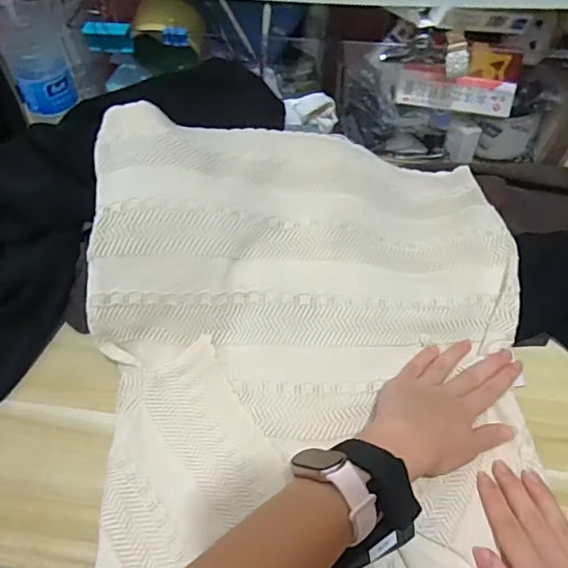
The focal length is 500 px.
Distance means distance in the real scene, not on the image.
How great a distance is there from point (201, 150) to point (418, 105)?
0.266 metres

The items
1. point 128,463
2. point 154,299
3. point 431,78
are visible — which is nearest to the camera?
point 128,463

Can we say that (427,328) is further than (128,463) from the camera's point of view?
Yes

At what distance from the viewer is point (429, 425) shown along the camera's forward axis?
0.359m

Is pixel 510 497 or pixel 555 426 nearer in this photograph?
pixel 510 497

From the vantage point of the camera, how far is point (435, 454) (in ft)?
1.130

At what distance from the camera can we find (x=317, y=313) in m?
0.448

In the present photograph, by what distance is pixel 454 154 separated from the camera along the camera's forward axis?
63.6 centimetres

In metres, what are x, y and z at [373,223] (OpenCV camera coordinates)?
(0.088, -0.060, 0.507)

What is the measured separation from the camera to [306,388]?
0.423 metres

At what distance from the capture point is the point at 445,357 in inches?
17.66

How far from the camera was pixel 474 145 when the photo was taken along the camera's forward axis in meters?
0.625

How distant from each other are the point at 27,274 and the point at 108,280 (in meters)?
0.096

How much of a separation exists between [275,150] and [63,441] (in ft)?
1.099

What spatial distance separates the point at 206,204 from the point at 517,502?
346 millimetres

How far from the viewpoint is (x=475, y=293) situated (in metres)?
0.463

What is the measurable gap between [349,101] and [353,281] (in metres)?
0.269

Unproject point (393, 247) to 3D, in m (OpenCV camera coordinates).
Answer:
(0.106, -0.035, 0.493)

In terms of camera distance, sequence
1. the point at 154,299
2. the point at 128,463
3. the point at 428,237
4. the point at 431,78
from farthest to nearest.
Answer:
the point at 431,78 → the point at 428,237 → the point at 154,299 → the point at 128,463

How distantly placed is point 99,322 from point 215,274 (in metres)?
0.110

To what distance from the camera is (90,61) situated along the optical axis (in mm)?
598

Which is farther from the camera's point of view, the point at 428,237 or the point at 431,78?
the point at 431,78

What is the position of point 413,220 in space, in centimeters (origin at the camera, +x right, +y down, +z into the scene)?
(13.2, -6.3, 51.7)
